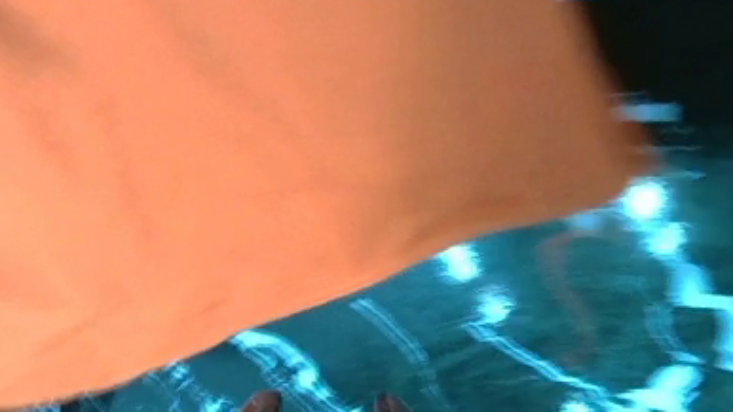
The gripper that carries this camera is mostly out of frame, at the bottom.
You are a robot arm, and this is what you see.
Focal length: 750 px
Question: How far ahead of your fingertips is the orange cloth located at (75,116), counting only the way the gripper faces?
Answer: ~85 mm

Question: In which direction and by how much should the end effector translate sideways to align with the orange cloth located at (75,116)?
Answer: left: 66 mm

